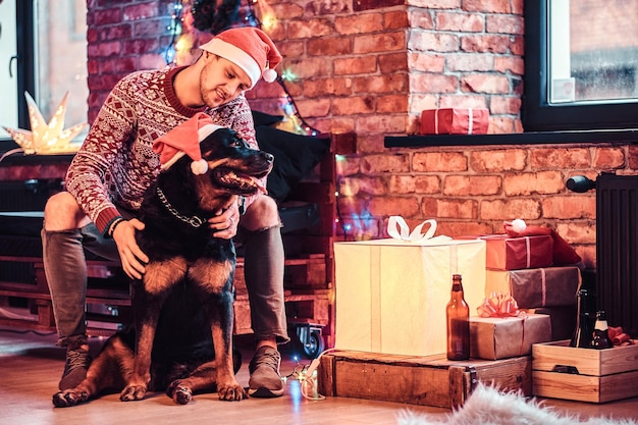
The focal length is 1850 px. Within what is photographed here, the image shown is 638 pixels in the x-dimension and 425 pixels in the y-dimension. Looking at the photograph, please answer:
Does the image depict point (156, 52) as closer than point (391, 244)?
No

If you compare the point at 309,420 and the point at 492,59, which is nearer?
the point at 309,420

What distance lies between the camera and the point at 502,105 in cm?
702

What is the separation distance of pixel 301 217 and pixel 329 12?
0.81 meters

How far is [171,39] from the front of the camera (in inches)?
320

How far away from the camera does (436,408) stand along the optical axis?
5.19 meters

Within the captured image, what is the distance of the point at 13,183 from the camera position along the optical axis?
9.07m

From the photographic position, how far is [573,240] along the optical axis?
631 cm

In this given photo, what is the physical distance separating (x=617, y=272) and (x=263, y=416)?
1.42 metres

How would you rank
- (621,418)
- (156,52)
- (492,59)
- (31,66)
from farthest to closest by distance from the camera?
(31,66) > (156,52) > (492,59) > (621,418)

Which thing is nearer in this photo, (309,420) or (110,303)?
(309,420)

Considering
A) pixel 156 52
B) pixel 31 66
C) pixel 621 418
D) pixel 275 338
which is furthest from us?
pixel 31 66

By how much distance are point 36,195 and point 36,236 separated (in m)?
1.79

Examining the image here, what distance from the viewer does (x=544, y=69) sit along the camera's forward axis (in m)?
6.98

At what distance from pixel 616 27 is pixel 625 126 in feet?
1.20

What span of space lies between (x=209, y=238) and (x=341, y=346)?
0.64 metres

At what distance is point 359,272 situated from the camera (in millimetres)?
5608

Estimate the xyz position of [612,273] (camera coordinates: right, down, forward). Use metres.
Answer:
(0.93, 0.19, 5.87)

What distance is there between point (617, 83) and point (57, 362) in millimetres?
2253

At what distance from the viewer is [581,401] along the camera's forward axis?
533 centimetres

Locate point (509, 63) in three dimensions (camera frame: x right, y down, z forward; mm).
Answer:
(720, -564, 7026)

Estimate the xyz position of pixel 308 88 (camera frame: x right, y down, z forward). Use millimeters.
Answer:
(-42, -488, 7274)

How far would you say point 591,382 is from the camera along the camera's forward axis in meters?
5.29
